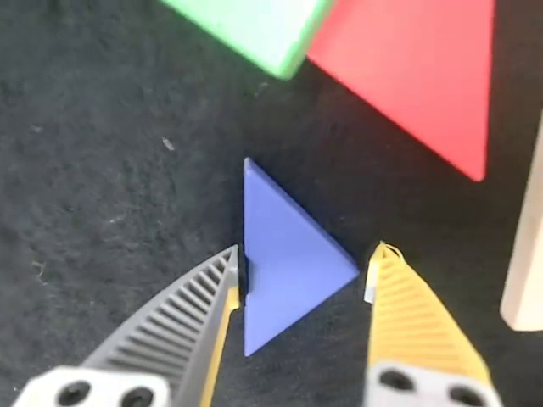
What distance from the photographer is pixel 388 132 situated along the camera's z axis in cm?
10.6

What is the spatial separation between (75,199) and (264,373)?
0.297 feet

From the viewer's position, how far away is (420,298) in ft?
0.33

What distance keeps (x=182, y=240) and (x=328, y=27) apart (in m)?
0.07

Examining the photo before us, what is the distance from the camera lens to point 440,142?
100mm

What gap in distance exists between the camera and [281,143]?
10.7 centimetres

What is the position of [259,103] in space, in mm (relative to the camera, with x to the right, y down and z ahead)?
(-1, -25, 102)

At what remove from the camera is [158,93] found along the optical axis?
0.338 feet

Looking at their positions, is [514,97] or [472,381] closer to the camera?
[472,381]

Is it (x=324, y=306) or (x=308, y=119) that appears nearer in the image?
(x=308, y=119)

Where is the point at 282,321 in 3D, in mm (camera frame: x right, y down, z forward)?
(7, 41, 129)

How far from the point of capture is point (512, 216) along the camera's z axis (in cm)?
11.6

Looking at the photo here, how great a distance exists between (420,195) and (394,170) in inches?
0.46

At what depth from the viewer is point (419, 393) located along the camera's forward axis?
2.77 inches

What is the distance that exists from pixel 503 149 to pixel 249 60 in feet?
0.24

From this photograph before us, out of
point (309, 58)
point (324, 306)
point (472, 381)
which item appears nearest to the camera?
point (472, 381)

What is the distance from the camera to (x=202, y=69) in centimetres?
10.0

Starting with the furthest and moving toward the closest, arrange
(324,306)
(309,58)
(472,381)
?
(324,306)
(309,58)
(472,381)

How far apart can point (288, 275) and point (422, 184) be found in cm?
4.9

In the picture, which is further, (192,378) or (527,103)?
(527,103)

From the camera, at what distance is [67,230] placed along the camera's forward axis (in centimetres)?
11.9

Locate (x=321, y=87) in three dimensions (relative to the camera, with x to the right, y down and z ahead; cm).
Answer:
(1.6, -2.9, 10.0)

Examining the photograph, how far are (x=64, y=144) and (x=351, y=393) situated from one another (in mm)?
132
